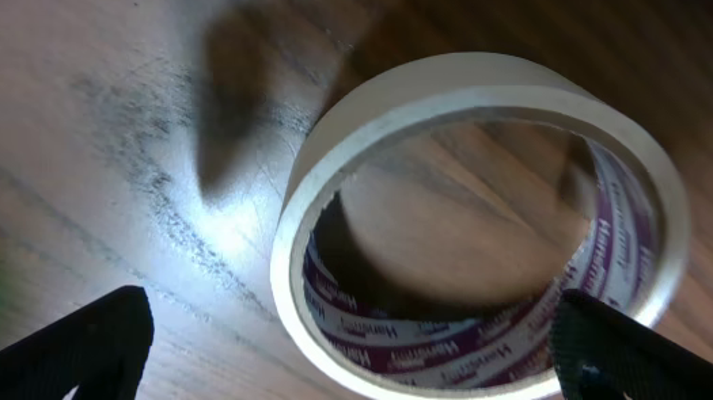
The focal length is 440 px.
gripper move to the white tape roll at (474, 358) (L/R, U/D, F/B) = Right: 3.6cm, then down: 3.2cm, then forward: 1.4cm
